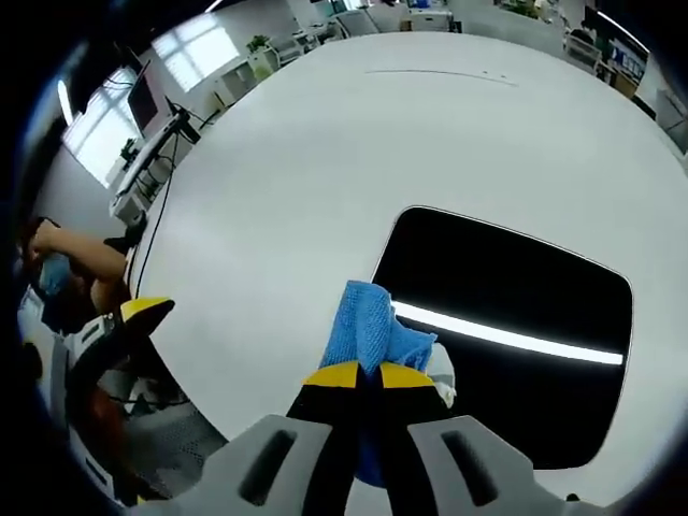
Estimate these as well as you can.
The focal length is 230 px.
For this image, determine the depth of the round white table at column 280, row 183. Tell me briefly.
I'd estimate 0.219 metres.
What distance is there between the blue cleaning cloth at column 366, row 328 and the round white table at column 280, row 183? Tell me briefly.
0.181 metres
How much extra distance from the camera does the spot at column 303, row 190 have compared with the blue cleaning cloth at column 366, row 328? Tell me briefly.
Approximately 0.096 metres.
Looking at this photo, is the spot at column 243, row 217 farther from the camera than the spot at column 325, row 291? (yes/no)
Yes.
